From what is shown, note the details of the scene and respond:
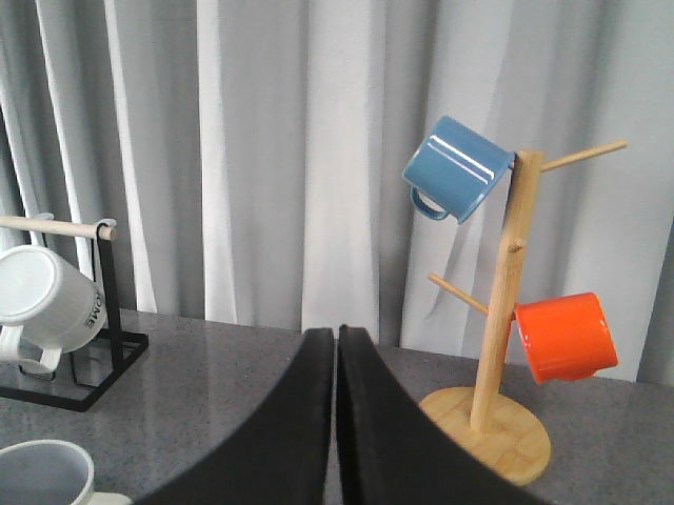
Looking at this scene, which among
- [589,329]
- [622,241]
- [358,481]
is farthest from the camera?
[622,241]

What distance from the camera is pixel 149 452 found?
1.588 feet

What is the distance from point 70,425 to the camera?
20.19 inches

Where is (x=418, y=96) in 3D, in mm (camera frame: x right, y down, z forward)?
(96, -163, 587)

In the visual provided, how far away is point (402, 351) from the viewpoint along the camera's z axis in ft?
2.171

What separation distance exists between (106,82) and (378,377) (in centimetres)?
65.8

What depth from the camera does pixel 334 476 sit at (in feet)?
0.293

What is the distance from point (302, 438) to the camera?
7.1 centimetres

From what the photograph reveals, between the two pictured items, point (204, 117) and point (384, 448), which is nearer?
point (384, 448)

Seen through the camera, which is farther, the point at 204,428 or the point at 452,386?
the point at 452,386

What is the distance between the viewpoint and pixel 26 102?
0.658 metres

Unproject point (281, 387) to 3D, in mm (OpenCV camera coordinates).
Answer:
(-9, 24, 86)

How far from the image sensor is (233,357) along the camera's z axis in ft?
2.092

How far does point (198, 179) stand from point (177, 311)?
203 mm

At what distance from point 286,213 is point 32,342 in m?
0.313

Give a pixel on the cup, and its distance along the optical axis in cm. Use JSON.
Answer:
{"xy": [42, 475], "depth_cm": 35.9}

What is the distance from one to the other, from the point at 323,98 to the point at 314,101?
1.3 cm

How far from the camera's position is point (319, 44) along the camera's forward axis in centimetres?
56.4
